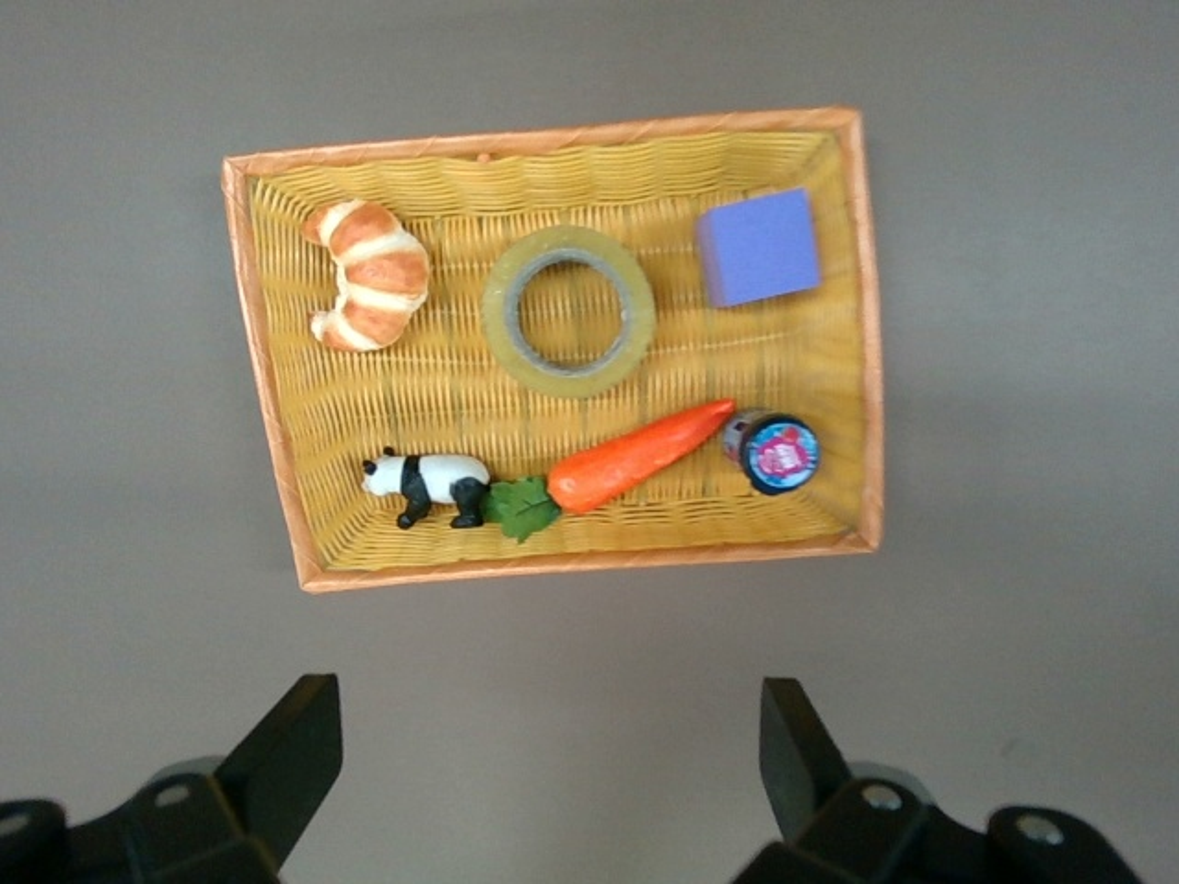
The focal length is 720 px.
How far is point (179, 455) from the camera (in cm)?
53.0
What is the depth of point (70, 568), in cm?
54.4
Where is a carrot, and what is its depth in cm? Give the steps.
Position in the image: (592, 477)
Opposite edges: (553, 497), (734, 406)
Size in the image = √((734 − 553)² + (497 − 406)²) = 203 px
Actual size ≈ 14.1 cm
Depth = focal length × actual size ÷ size in the image = 720 × 14.1 ÷ 203 = 50.0 cm
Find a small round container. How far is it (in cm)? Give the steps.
Position in the image: (767, 442)
Opposite edges: (747, 472), (799, 420)
Size in the image = √((799 − 747)² + (472 − 420)²) = 74 px
Actual size ≈ 4.5 cm
Depth = focal length × actual size ÷ size in the image = 720 × 4.5 ÷ 74 = 43.8 cm
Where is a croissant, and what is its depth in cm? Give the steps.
Position in the image: (382, 266)
Opposite edges: (361, 201), (375, 348)
Size in the image = √((375 − 361)² + (348 − 201)²) = 148 px
Actual size ≈ 9.5 cm
Depth = focal length × actual size ÷ size in the image = 720 × 9.5 ÷ 148 = 46.2 cm
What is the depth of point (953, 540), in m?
0.54
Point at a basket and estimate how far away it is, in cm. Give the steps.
Position in the image: (800, 354)
Opposite edges: (254, 374), (877, 326)
Size in the image = √((877 − 254)² + (374 − 326)²) = 625 px
Actual size ≈ 39.7 cm
Depth = focal length × actual size ÷ size in the image = 720 × 39.7 ÷ 625 = 45.7 cm
